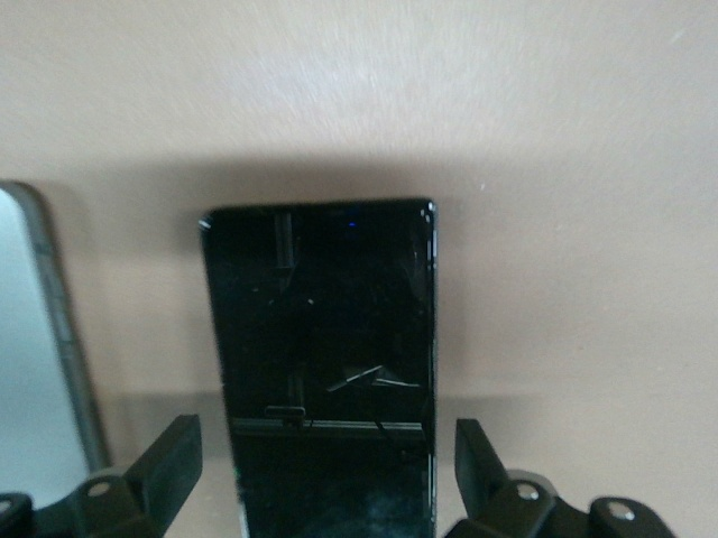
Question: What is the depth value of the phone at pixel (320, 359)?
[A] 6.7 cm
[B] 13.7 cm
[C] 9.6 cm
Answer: [B]

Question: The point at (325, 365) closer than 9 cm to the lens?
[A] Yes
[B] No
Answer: [B]

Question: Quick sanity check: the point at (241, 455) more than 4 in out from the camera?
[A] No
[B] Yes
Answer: [B]

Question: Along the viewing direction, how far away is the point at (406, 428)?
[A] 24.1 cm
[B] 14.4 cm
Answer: [B]

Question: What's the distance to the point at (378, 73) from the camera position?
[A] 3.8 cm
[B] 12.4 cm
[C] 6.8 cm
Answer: [B]

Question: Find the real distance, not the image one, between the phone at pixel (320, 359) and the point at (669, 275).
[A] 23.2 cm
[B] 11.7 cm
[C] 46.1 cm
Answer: [B]

